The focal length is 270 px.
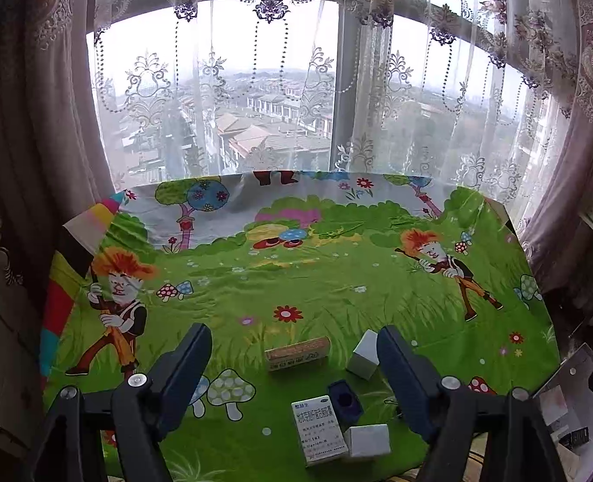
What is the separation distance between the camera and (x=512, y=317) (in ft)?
1.18

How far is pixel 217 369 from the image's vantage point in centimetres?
29.6

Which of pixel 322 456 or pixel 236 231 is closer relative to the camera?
pixel 322 456

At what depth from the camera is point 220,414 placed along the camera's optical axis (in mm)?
246

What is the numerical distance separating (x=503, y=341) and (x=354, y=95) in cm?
63.2

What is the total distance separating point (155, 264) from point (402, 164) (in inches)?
26.95

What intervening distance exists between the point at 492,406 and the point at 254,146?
657mm

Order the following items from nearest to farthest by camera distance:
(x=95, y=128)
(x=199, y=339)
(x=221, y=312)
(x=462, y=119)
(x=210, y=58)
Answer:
(x=199, y=339), (x=221, y=312), (x=95, y=128), (x=210, y=58), (x=462, y=119)

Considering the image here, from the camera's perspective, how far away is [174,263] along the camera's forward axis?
17.99 inches

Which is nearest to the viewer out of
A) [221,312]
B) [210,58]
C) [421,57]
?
[221,312]

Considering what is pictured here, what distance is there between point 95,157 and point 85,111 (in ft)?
0.34

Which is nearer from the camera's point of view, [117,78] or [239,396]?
[239,396]

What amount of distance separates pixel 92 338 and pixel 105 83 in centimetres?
53.7

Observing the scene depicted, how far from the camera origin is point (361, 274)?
17.68 inches

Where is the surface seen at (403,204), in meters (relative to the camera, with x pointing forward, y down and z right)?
(0.639, -0.095, 0.273)

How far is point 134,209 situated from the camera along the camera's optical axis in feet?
1.68

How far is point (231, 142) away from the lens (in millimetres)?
603

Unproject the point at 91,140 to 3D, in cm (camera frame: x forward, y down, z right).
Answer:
(39.9, -21.5, -41.7)

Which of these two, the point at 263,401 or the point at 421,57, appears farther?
the point at 421,57

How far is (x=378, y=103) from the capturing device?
0.60m

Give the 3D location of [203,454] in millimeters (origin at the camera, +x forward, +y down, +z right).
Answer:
(204, 225, -99)

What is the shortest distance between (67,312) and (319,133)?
692mm

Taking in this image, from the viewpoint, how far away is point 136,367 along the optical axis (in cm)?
28.1
